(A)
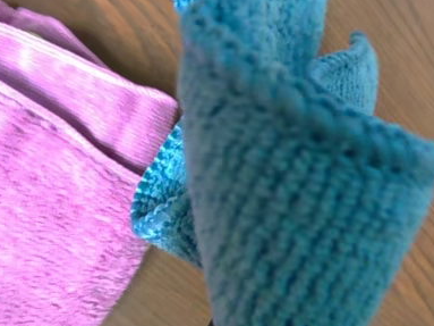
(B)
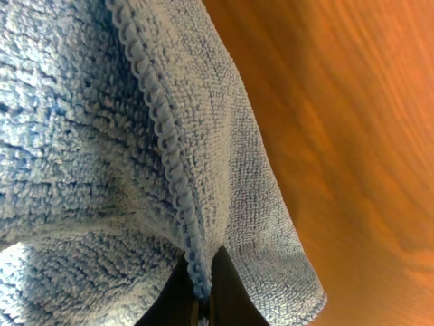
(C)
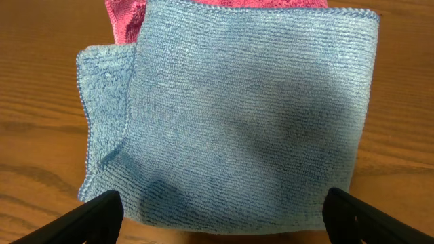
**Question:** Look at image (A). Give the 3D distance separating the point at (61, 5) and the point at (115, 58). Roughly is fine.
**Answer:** Looks like 4 centimeters.

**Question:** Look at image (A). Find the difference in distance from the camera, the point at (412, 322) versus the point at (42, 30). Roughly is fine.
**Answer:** It's 10 centimeters farther away.

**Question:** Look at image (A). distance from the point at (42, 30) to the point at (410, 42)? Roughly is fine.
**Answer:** 30 centimeters or so.

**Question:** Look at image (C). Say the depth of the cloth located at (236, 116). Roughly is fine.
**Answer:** I'd say 12 centimeters.

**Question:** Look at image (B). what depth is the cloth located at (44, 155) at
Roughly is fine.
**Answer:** I'd estimate 9 centimeters.

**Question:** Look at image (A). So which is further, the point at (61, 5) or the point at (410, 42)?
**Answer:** It's the point at (410, 42).

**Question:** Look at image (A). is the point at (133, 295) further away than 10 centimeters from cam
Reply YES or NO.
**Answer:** YES

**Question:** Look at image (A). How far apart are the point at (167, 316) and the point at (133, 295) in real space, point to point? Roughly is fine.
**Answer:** 3 centimeters or so.

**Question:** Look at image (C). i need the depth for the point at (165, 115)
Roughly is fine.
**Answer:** It's 13 centimeters away.

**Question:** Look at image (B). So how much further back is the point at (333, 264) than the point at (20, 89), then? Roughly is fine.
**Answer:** Estimated 13 centimeters.

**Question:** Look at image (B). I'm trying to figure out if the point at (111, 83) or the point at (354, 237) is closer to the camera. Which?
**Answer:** The point at (111, 83) is the nearer one.

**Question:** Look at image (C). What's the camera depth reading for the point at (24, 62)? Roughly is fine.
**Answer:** Somewhere near 26 centimeters.

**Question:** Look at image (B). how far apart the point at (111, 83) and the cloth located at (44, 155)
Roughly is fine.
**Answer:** About 3 centimeters.

